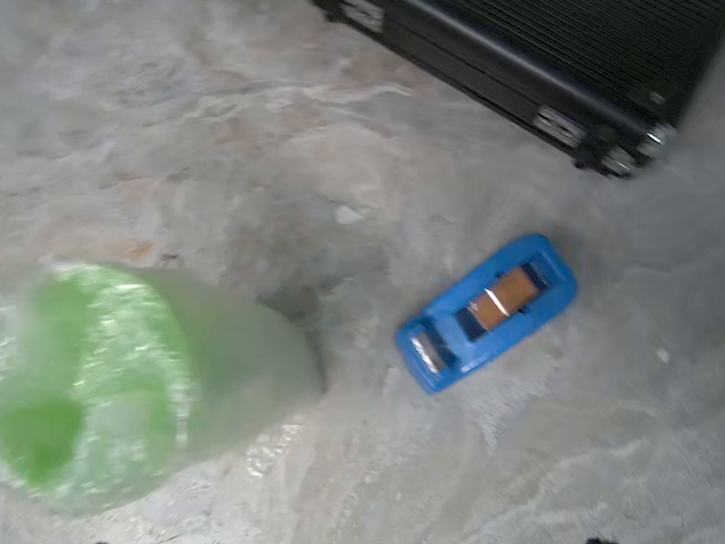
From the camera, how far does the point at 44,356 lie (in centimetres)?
17.9

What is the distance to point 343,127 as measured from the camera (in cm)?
39.9

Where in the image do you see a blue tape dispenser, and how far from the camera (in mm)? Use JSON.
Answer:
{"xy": [485, 313], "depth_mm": 329}

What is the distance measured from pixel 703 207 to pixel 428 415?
26.1 centimetres

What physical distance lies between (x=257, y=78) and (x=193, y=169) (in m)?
0.090

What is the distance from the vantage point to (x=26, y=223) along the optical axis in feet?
1.238

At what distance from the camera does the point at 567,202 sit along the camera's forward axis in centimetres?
39.0

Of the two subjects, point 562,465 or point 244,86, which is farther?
point 244,86

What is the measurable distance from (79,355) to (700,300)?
1.352ft

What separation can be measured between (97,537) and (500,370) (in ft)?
1.024

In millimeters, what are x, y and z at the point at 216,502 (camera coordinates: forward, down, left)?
(331, 154, 105)

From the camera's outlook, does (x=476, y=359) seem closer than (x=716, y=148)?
Yes

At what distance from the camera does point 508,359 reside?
0.361m

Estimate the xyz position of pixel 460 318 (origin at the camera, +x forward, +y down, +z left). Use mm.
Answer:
(335, 30, -66)

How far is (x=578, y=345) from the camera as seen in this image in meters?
0.367

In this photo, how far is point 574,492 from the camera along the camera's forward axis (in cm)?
34.2

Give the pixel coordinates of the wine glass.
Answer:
(115,392)

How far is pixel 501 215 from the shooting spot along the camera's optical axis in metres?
0.385

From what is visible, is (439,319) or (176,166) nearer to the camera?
(439,319)
